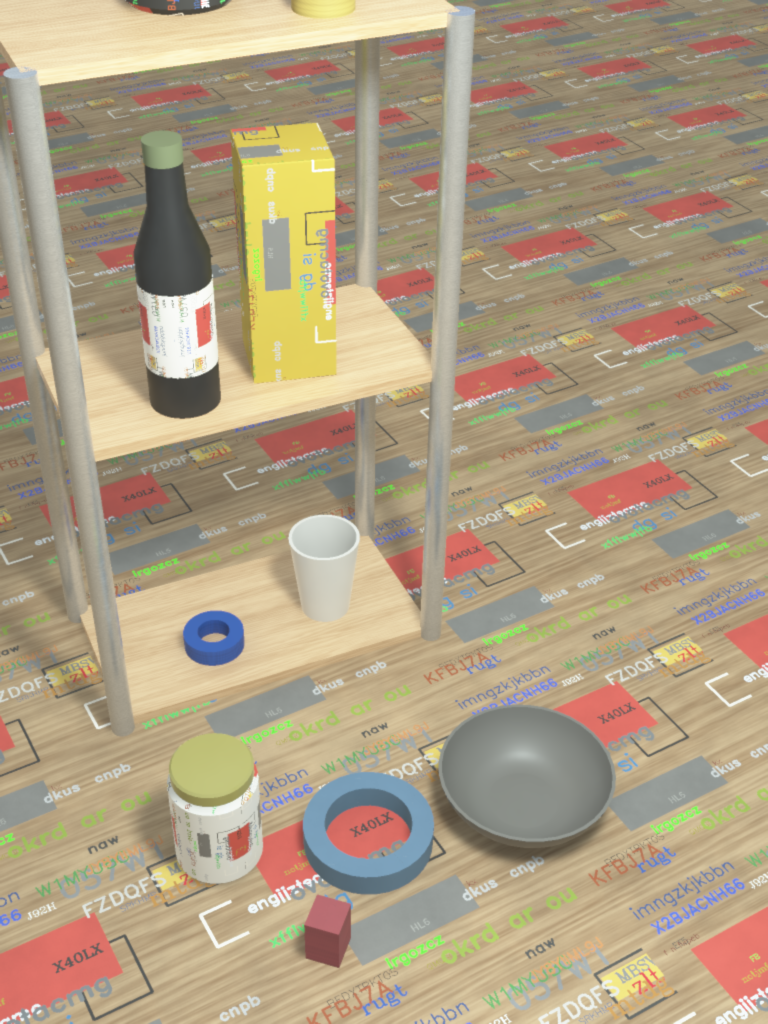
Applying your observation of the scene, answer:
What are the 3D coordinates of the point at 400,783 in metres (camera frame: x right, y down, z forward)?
(0.015, 0.242, 1.202)

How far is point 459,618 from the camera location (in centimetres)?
140.6

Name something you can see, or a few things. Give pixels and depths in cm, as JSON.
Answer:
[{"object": "bowl", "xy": [526, 775], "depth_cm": 123.7}, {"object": "cup", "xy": [324, 575], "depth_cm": 133.4}]

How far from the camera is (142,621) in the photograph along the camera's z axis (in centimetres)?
138.1

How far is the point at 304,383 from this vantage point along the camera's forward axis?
1.166 m

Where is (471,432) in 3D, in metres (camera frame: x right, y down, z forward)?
(0.108, -0.098, 1.668)

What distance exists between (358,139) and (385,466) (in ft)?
1.607

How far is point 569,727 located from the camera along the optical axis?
1239 mm

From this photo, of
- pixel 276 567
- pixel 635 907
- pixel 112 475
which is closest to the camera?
pixel 635 907

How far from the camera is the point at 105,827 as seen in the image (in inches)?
46.85

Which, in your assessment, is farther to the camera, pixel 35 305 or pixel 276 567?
pixel 276 567

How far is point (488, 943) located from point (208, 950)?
8.96 inches

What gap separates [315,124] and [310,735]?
0.555 meters

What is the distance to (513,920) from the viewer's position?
1121mm

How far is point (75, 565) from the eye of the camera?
1348 millimetres

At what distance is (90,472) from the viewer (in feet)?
3.553

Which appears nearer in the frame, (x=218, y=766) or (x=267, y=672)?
(x=218, y=766)

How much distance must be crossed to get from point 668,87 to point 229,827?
1925 millimetres
